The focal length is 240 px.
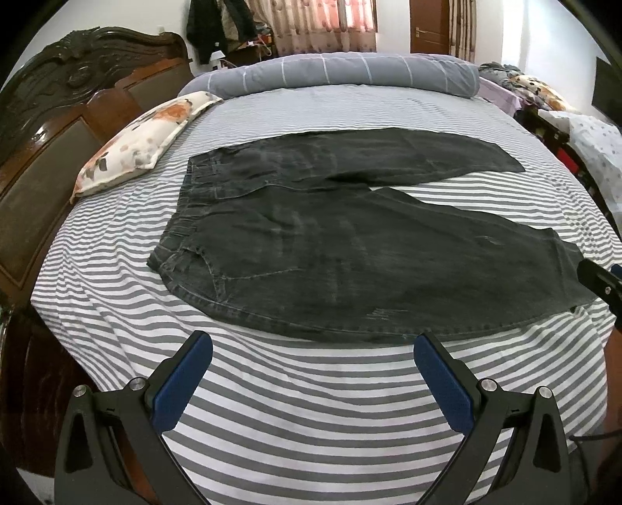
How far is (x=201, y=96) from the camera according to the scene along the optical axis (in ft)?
2.393

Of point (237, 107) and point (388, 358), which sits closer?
point (388, 358)

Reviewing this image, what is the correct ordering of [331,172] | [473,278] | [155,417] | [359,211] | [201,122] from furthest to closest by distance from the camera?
1. [201,122]
2. [331,172]
3. [359,211]
4. [473,278]
5. [155,417]

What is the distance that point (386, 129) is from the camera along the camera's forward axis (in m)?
0.500

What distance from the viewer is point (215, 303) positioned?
278 millimetres

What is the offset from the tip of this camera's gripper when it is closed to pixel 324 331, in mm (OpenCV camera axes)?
(14, 42, 127)

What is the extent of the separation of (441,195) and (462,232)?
0.274 feet

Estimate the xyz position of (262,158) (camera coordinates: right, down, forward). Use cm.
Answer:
(-9.5, -19.8, 42.5)

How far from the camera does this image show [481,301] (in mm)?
247

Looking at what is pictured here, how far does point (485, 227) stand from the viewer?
12.18 inches

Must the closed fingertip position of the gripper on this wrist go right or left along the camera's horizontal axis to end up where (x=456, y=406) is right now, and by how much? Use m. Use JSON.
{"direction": "right", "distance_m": 0.051}

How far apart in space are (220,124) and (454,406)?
2.688 ft

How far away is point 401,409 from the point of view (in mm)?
189

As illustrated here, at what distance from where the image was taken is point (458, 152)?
438mm

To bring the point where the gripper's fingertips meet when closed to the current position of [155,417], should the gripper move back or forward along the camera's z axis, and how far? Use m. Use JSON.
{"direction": "back", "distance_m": 0.078}

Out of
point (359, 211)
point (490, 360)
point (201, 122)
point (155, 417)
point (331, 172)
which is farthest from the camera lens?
point (201, 122)

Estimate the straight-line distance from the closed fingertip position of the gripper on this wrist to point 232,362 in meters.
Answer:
0.112

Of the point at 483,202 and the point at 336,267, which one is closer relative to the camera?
the point at 336,267

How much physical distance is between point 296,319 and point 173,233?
9.77 inches

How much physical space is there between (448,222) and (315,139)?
1.092 ft

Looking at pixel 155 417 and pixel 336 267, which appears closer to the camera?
pixel 155 417

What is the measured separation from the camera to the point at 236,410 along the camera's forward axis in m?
0.160

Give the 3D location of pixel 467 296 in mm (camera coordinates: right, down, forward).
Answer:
(195, 43, 254)

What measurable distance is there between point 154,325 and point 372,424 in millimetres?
259

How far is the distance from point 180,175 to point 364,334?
0.499 metres

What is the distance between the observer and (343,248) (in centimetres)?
30.8

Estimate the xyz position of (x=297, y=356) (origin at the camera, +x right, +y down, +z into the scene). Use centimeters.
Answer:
(-1.6, 10.2, 24.5)
